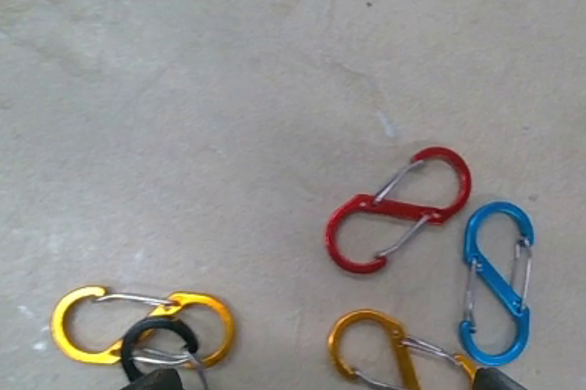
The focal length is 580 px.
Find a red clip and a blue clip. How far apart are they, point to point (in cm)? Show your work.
Red clip: at (425, 215), depth: about 17.7 cm
Blue clip: at (514, 301), depth: about 18.4 cm
Gap across the image: about 3.9 cm
Depth gap = 18.4 - 17.7 = 0.7 cm
Total distance = sqrt(gap across the image^2 + depth gap^2) = sqrt(3.9^2 + 0.7^2) = 4.0 cm
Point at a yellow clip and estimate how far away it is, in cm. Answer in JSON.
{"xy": [401, 342], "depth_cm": 17.9}
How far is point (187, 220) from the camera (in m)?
0.17
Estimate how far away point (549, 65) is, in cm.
19.0
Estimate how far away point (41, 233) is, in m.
0.17
